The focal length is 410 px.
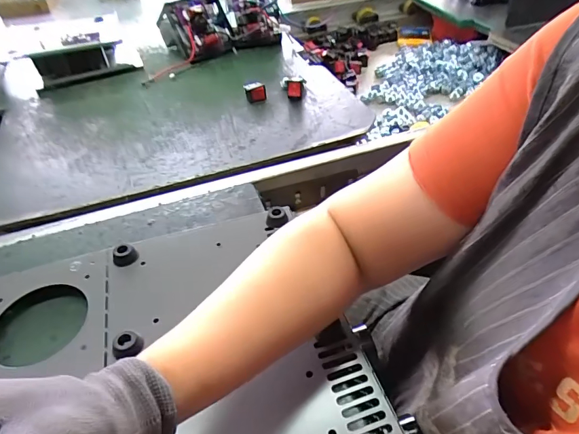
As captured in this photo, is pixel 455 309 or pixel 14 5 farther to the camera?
pixel 14 5

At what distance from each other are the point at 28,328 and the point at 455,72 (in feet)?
2.895

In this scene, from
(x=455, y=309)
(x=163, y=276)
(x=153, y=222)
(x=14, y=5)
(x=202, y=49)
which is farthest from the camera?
(x=14, y=5)

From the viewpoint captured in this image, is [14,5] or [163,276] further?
[14,5]

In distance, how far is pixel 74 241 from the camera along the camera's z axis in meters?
0.477

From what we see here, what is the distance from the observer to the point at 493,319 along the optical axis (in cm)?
24.7

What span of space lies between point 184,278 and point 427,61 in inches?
30.35

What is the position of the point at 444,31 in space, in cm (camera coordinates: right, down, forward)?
(38.5, -46.2, 100.9)

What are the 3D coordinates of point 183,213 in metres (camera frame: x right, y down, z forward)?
(-0.129, -0.004, 0.497)

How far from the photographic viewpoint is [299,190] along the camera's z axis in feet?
1.904

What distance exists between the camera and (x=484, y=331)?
0.839 feet

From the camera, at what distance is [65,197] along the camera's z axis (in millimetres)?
518

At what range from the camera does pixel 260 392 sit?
0.319m

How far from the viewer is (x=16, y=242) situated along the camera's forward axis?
0.475m

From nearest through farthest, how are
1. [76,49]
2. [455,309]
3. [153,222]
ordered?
[455,309]
[153,222]
[76,49]

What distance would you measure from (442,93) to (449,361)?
0.675 meters

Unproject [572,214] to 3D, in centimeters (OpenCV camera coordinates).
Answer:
(14.0, -0.1, 20.1)

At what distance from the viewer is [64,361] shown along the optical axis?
0.350m

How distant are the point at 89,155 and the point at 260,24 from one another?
1.387 ft

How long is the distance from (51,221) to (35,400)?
0.378m

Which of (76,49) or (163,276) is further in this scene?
(76,49)

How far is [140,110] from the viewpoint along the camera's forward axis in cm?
68.5

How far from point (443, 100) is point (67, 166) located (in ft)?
2.222
